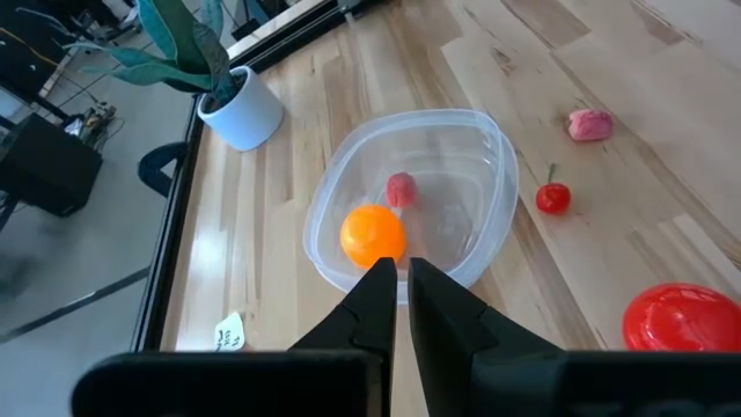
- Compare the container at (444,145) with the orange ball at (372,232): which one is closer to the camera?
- The orange ball.
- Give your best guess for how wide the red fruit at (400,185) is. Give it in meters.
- ~0.027 meters.
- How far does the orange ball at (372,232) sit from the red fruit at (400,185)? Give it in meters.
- ~0.071 meters.
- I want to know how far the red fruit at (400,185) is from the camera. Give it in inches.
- ~13.7 inches.
